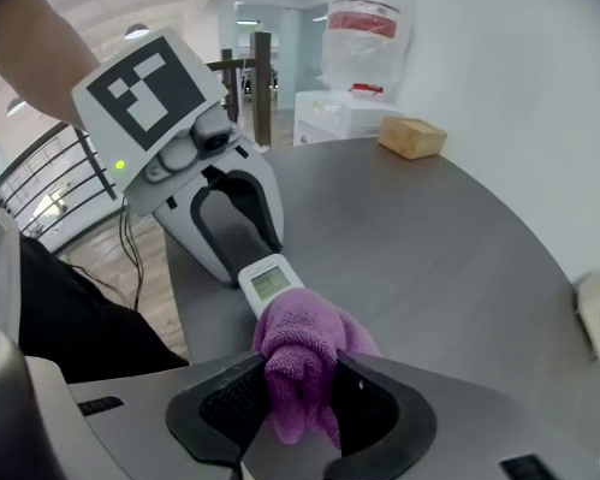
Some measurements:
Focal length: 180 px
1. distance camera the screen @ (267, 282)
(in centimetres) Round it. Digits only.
16
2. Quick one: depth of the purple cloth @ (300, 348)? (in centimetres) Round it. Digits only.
8
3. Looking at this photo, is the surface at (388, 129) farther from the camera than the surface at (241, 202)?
Yes
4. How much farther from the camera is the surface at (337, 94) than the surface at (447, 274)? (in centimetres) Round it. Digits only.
32
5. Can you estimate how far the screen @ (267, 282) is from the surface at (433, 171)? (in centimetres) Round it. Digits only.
50
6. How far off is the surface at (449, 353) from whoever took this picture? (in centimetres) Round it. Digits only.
13
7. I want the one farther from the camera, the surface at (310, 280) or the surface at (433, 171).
surface at (433, 171)
